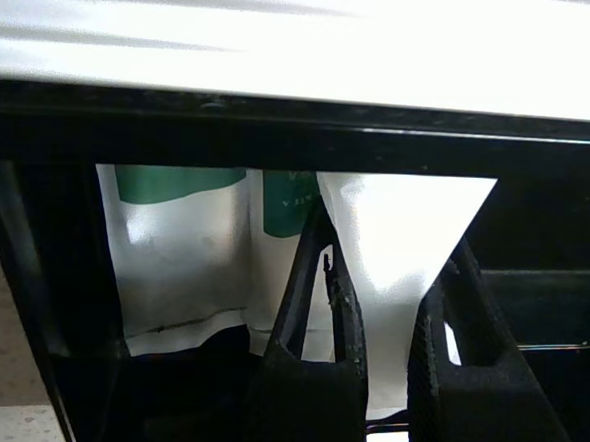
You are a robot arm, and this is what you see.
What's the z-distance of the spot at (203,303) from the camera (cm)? roughly 15.7 cm
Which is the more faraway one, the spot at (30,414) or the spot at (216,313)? the spot at (30,414)
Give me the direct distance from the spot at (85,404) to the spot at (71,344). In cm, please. roughly 2.1 cm
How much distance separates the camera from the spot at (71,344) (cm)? roughly 13.4 cm
